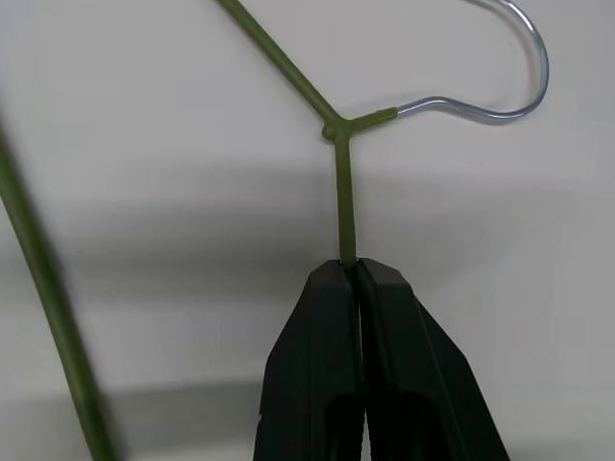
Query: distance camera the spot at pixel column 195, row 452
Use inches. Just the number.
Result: 3.6
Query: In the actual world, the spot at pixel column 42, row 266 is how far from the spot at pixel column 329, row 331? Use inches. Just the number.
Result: 2.6
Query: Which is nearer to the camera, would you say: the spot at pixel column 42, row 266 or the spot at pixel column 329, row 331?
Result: spot at pixel column 329, row 331
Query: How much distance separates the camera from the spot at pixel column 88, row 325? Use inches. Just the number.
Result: 3.5
